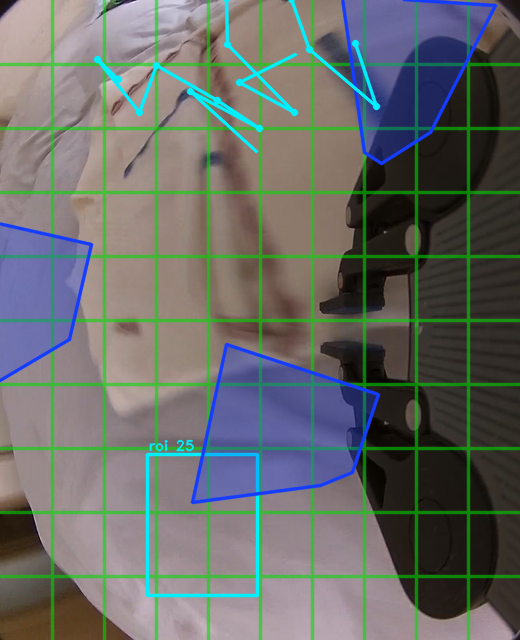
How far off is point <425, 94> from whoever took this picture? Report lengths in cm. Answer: 4.5 cm
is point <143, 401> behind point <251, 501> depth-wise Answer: yes
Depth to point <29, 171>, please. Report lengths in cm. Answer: 52.8 cm
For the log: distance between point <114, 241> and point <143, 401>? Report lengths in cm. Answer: 18.2 cm
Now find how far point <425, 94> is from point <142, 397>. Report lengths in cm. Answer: 27.8 cm
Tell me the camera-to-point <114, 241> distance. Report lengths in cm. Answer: 30.1 cm
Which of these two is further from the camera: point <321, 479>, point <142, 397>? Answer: point <142, 397>
